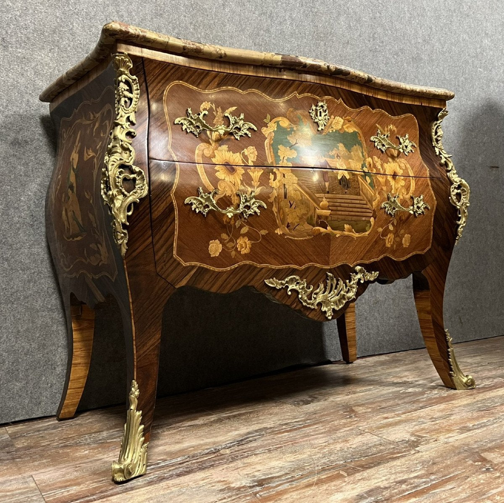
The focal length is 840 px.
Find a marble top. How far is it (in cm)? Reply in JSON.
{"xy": [224, 54], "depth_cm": 202.0}
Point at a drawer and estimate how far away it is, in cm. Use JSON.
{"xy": [271, 125], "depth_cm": 211.2}
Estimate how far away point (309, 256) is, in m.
2.151
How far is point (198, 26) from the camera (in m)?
2.703
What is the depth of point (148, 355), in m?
1.974
